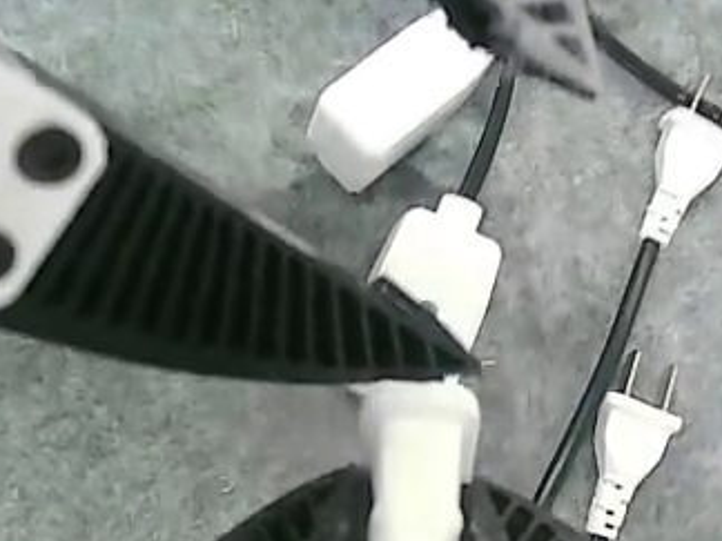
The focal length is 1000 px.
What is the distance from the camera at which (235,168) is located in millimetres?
270

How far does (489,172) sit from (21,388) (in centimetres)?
13.4

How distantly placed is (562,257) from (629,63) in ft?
0.208

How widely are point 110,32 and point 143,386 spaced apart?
0.091 metres

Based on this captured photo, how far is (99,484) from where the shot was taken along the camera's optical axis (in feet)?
0.819

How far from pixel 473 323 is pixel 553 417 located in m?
0.043

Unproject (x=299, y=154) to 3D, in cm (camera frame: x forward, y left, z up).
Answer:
(27.4, 1.6, 3.1)

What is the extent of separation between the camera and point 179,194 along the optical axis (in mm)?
95

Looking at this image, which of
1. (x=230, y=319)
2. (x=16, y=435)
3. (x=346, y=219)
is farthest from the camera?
(x=346, y=219)

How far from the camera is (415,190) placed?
279 mm

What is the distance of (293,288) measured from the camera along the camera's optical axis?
4.22 inches

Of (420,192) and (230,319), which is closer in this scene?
(230,319)

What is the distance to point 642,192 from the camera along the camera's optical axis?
293 mm

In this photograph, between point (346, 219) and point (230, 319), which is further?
point (346, 219)

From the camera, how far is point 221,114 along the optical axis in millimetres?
273

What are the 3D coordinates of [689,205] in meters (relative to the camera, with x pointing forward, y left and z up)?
(0.296, -0.099, 0.020)

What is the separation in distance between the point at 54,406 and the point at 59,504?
0.023 meters

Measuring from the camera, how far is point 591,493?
0.894 ft

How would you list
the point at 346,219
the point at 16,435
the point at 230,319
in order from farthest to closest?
the point at 346,219 → the point at 16,435 → the point at 230,319

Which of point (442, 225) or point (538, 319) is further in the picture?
point (538, 319)

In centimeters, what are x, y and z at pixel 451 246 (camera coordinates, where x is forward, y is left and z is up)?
(25.5, -2.3, 0.6)

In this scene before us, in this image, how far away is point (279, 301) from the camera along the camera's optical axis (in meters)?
0.107

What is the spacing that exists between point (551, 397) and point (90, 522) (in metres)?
0.123
